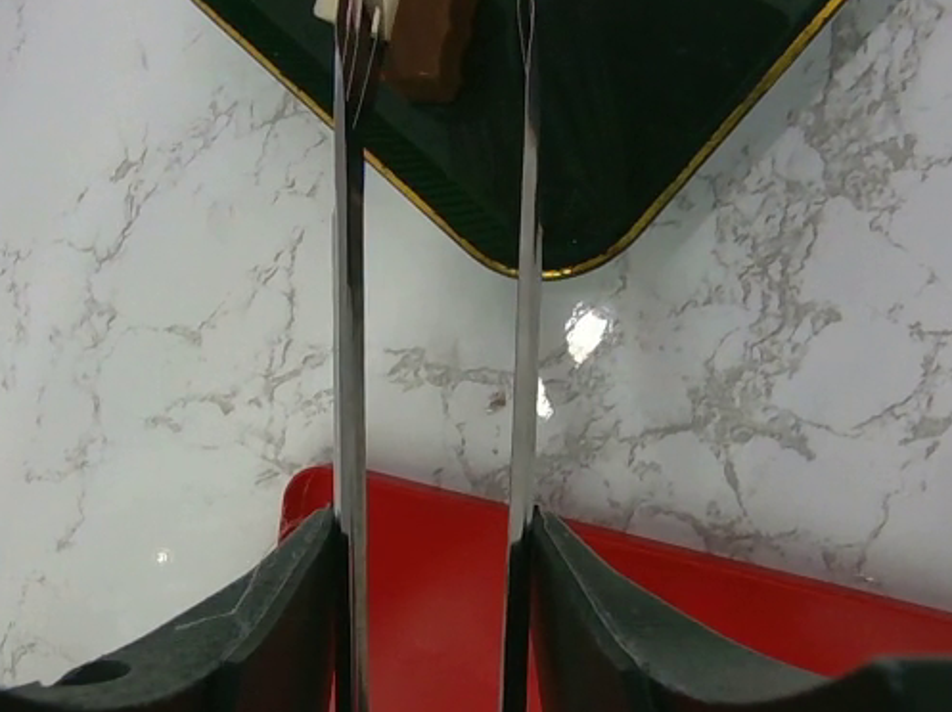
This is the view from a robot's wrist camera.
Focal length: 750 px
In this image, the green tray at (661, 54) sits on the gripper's right.
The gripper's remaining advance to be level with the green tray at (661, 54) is 0.12 m.
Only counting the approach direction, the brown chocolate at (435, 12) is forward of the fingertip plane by 0.13 m.
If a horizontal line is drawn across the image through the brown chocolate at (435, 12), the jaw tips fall below it.
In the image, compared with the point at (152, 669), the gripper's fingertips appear higher.
